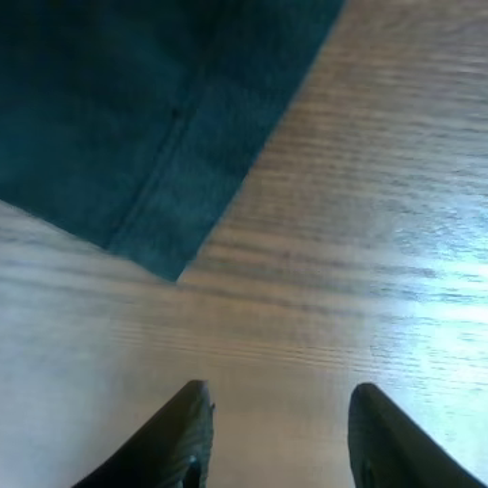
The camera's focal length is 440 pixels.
the dark cloth near column 88, row 107 left or right of hand:
left
TCP to the dark cloth near column 88, row 107 along tool axis (cm):
5
required vertical fingertip shift to the dark cloth near column 88, row 107, wrist frame (cm; positive means down):
-6
